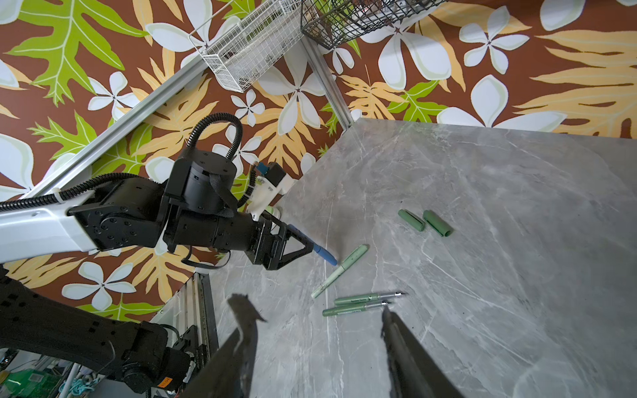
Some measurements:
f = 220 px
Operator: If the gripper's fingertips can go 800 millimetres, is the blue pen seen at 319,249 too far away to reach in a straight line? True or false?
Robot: False
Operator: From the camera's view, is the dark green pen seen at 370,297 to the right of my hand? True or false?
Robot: True
